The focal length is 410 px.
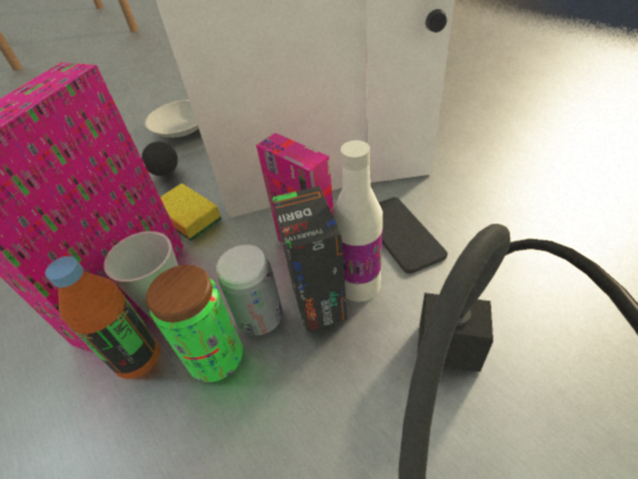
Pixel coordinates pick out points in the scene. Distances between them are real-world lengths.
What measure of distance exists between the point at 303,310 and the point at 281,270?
0.124 meters

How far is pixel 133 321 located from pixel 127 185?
17.8cm

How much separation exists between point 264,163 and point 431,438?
0.385 metres

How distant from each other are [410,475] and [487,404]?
1.035 feet

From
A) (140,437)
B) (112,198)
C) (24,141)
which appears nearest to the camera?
(24,141)

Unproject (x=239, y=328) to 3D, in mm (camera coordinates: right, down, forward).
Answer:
(-106, 119, 553)

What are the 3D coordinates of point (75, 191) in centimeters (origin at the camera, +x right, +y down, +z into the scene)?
(-27.5, -5.4, 46.7)

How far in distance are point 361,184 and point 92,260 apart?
341mm

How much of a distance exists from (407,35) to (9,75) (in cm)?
127.5

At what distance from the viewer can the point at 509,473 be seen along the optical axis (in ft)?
1.366

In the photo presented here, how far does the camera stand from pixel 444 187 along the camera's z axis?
0.724 meters

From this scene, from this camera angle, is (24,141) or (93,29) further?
(93,29)

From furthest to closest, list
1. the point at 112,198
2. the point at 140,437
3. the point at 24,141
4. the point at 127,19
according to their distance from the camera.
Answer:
the point at 127,19, the point at 112,198, the point at 140,437, the point at 24,141

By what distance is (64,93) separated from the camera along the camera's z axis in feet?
1.419

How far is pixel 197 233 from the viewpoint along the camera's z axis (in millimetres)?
690

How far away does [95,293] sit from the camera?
433mm

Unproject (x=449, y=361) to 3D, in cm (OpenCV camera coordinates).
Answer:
(15.3, 14.4, 48.7)

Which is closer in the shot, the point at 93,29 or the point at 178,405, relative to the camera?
the point at 178,405

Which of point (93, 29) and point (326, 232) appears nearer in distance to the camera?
point (326, 232)

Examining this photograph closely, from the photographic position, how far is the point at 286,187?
1.804ft

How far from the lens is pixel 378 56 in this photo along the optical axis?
1.914 feet

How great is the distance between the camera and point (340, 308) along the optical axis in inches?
20.99

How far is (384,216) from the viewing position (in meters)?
0.675
